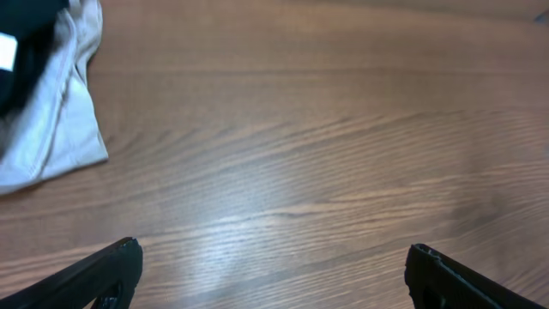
how far left or right do the fingers have to go to be in line with the black garment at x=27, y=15
[millimeters] Reply in plain English.
225 millimetres to the left, approximately.
How far is the black garment displaced vertically from the end effector's aim, in the end effector frame, in millimeters? Reply in plain English.
Approximately 75 millimetres up.
What's the along-axis gap between the gripper tips and the black garment, in millimeters? Reply in plain English.
209 millimetres more.
